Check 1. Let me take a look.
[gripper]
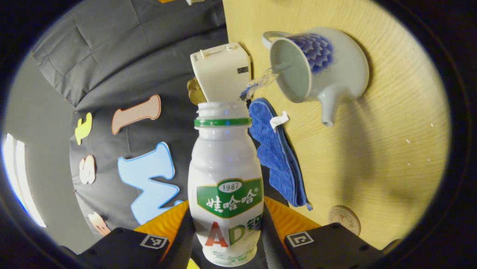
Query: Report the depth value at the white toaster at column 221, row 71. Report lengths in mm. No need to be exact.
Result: It's about 374 mm away.
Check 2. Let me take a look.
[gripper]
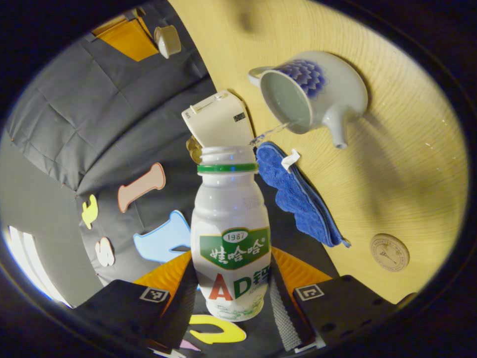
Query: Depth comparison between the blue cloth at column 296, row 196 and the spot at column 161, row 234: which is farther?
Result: The spot at column 161, row 234 is deeper.
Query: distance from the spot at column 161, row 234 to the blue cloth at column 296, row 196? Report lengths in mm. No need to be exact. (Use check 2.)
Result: Straight line: 536 mm.
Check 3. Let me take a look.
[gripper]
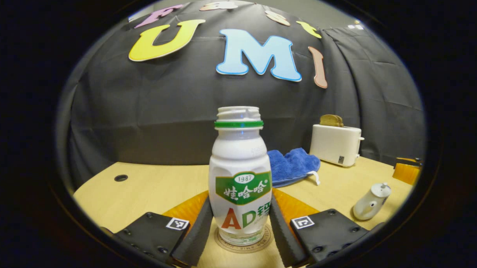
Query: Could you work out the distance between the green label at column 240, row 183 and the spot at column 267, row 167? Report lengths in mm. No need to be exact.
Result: Close to 28 mm.
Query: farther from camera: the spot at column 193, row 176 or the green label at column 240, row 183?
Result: The spot at column 193, row 176, by depth.
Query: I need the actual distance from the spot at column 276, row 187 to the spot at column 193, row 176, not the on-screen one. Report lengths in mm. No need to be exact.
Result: Approximately 244 mm.
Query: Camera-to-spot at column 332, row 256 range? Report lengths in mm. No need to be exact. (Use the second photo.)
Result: Estimated at 403 mm.
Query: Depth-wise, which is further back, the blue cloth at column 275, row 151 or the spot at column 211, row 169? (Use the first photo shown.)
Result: The more distant is the blue cloth at column 275, row 151.
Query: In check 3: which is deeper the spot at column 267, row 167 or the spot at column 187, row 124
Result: The more distant is the spot at column 187, row 124.
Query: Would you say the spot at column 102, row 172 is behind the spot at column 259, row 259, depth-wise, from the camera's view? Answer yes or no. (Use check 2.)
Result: Yes.
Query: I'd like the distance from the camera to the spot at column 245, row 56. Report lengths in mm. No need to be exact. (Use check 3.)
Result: Depth: 419 mm.
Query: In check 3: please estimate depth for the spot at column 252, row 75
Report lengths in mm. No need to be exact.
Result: Roughly 436 mm.
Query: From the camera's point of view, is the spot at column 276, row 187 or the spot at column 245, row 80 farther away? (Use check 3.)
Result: Farther: the spot at column 245, row 80
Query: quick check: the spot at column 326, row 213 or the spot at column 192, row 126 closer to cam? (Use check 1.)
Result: I'd say the spot at column 326, row 213.
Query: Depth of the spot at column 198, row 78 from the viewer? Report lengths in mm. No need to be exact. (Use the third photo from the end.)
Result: 374 mm from the camera.
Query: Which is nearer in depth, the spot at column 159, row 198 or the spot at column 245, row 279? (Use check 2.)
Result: Going with the spot at column 245, row 279.
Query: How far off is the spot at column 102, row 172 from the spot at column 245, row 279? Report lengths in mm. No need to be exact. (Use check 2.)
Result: Close to 1082 mm.
